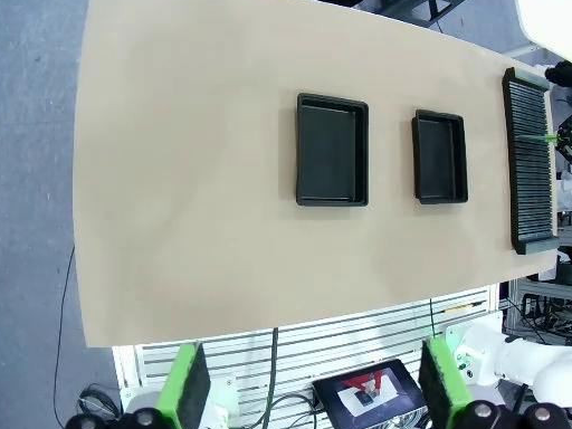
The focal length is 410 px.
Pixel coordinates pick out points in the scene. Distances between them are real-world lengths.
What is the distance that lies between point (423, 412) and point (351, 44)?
3.123 ft

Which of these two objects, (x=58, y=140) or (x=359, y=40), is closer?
(x=359, y=40)

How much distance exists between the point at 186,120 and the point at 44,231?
0.979 meters

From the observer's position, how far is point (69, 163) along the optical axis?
1289mm

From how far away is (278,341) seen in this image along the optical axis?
0.823 m

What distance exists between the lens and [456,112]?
32.68 inches

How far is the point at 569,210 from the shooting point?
216.6 cm

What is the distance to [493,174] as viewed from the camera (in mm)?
882

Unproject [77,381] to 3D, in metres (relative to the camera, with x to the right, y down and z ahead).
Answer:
(-0.800, 0.621, 1.296)

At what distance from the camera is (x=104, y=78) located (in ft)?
1.827

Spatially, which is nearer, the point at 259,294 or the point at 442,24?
the point at 259,294

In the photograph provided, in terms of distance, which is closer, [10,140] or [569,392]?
[569,392]

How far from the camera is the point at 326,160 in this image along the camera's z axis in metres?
0.705

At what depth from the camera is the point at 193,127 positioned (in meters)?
0.616

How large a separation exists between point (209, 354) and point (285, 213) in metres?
0.328

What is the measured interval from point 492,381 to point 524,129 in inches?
27.38

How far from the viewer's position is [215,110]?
628mm

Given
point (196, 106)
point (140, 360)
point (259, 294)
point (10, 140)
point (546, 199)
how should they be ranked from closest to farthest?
point (196, 106)
point (259, 294)
point (140, 360)
point (546, 199)
point (10, 140)

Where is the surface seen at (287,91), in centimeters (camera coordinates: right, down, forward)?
(0.1, -21.3, 67.4)

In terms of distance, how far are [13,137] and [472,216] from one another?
4.849 ft

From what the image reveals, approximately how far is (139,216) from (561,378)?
0.888 m

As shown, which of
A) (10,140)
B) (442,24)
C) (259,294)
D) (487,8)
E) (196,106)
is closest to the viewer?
(196,106)

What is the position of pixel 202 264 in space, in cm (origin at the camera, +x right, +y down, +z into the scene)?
(-13.2, 7.8, 62.5)
